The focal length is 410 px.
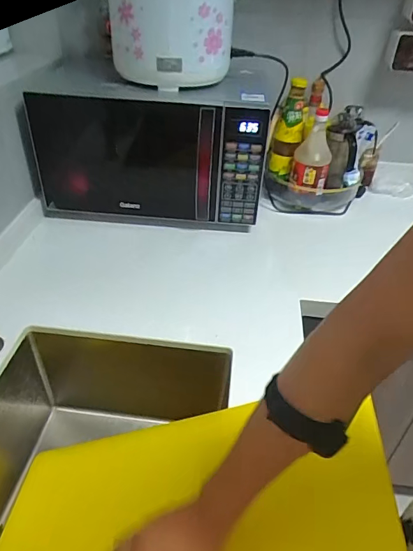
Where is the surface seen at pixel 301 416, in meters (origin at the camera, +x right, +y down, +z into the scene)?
(0.080, 0.118, 0.349)

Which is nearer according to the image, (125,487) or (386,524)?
(386,524)

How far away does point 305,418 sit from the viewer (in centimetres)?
34.8

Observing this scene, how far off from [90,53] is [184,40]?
1.469ft

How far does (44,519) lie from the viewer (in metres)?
0.582

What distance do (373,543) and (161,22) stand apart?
847 millimetres

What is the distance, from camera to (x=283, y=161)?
3.341ft

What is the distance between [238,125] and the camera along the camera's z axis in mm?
802

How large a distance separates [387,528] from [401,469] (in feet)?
3.217

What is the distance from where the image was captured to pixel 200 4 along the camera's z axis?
0.721 metres

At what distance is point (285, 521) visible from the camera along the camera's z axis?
0.436 m

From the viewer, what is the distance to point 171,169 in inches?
36.58

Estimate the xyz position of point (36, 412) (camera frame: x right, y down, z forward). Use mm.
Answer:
(-330, 266, 801)

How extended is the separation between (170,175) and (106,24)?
0.409 metres

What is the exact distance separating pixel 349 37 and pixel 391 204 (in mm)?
436

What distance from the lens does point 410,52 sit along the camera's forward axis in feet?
3.243

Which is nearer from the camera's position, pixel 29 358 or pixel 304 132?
pixel 29 358

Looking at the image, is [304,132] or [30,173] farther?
[304,132]

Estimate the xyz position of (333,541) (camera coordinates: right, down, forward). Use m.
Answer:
(0.129, 0.269, 0.419)

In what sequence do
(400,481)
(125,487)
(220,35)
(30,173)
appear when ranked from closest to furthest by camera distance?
(125,487), (220,35), (30,173), (400,481)

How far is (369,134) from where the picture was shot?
1.029m

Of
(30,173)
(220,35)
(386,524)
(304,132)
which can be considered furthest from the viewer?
(304,132)

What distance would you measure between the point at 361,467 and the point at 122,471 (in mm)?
330
